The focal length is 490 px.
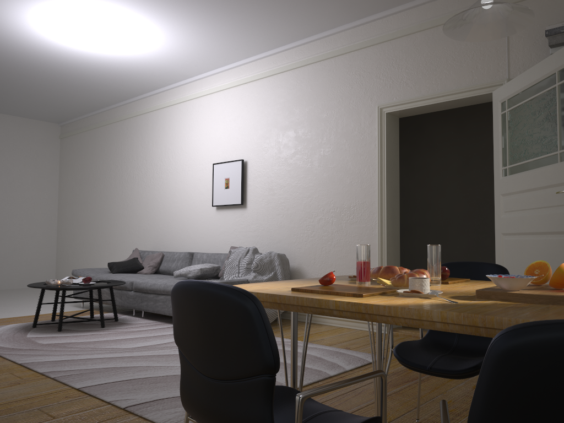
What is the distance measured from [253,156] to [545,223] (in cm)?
365

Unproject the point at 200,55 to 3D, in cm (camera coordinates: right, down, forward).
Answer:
(-127, -195, 610)

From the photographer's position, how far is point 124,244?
26.2ft

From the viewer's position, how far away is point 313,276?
5.39m

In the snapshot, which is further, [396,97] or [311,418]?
[396,97]

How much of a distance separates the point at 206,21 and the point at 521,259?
385cm

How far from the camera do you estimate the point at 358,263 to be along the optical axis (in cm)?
160

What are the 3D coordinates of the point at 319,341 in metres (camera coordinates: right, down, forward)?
(0.16, 1.16, 4.38)

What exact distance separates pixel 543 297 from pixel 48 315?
5.93m

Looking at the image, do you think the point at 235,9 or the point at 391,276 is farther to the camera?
the point at 235,9

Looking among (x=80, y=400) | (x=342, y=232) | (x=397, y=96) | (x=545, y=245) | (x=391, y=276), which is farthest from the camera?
(x=342, y=232)

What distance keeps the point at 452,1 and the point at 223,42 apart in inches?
102

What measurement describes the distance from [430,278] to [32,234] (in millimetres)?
9518

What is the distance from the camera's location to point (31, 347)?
13.1ft

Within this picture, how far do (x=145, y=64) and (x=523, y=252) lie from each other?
5.15m

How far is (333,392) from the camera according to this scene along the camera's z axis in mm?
2886

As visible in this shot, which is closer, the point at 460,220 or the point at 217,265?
the point at 217,265

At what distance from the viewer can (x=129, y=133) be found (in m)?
8.03

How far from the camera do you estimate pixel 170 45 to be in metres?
5.79

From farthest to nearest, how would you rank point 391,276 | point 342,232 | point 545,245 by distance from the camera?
point 342,232, point 545,245, point 391,276

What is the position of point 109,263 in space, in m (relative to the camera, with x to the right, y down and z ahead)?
(-2.60, 0.70, 6.61)

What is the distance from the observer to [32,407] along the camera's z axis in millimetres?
2605

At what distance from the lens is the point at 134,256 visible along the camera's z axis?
6873mm
